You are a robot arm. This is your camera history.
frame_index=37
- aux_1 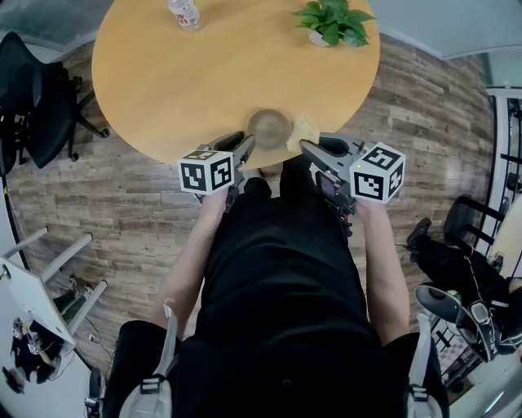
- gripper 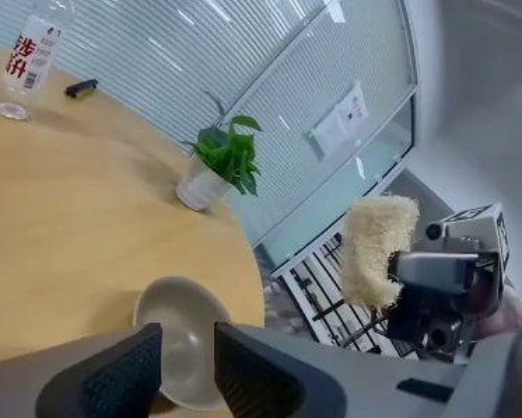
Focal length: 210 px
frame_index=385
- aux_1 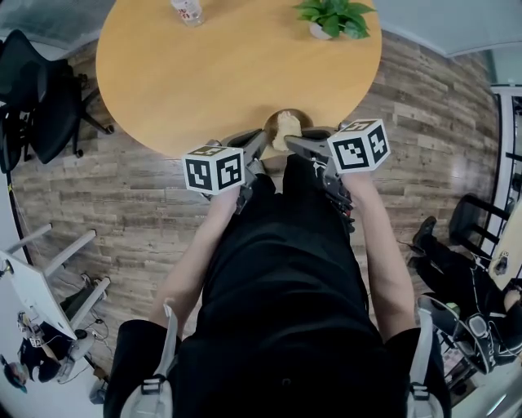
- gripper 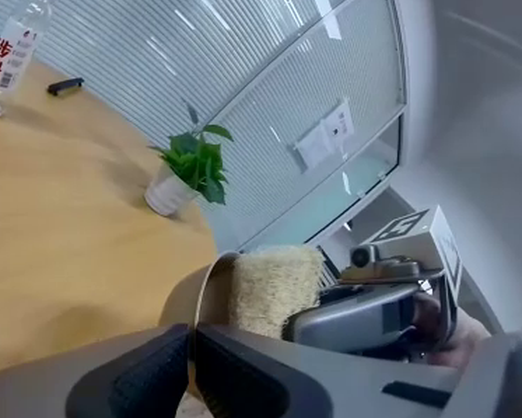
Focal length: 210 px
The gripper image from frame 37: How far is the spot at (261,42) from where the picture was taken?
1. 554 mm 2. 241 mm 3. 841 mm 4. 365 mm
3
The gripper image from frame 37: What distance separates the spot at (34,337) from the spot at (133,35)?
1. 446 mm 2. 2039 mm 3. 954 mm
3
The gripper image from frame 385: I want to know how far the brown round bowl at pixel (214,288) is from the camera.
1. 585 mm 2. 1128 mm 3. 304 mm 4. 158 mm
4
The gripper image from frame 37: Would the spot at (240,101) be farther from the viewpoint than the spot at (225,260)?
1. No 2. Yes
2
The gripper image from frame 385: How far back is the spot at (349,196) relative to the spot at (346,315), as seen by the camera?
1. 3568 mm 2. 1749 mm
2
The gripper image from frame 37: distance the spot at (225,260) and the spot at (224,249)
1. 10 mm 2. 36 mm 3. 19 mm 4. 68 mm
2
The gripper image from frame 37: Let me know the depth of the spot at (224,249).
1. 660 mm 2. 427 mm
2
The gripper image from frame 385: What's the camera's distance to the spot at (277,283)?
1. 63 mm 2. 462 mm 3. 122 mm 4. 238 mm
3
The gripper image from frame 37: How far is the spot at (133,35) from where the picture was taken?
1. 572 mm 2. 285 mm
1
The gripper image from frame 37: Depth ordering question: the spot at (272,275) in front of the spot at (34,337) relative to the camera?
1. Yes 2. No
2
